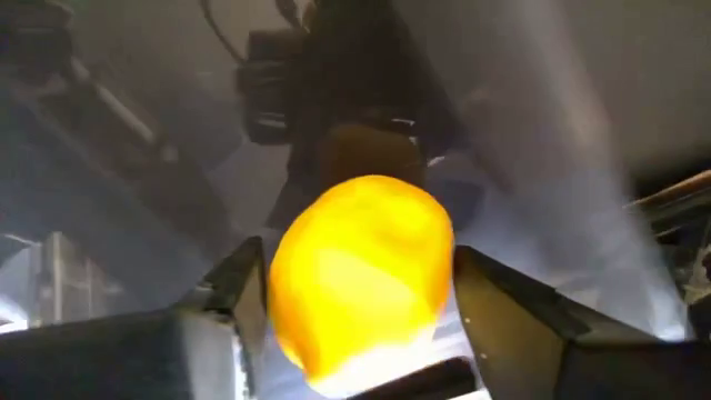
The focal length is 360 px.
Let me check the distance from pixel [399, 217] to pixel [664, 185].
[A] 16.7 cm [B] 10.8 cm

B

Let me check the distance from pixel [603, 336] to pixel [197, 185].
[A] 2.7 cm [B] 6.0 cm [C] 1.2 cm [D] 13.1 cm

D

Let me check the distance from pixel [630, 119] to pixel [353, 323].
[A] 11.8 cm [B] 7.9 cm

A

